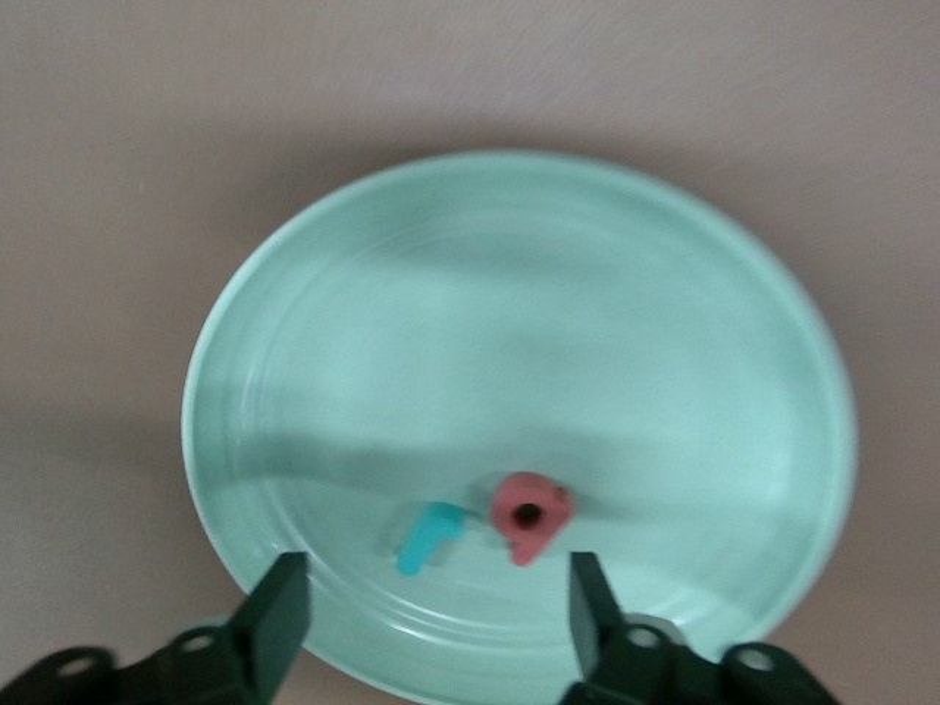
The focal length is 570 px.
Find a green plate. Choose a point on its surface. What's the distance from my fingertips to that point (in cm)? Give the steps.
Where the fingertips would meet: at (438, 574), depth ≈ 16.4 cm
Green plate: at (464, 322), depth ≈ 17.2 cm
Ahead = object depth - fingertip depth = 17.2 - 16.4 = 0.8 cm
Right of the fingertips ≈ 0.7 cm
Down from the fingertips ≈ -7.3 cm
Distance = √(ahead² + right² + down²) = √(0.8² + 0.7² + (-7.3)²) = 7.4 cm
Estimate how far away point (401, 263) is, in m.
0.164
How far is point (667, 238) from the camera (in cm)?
15.0
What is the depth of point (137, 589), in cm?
23.5
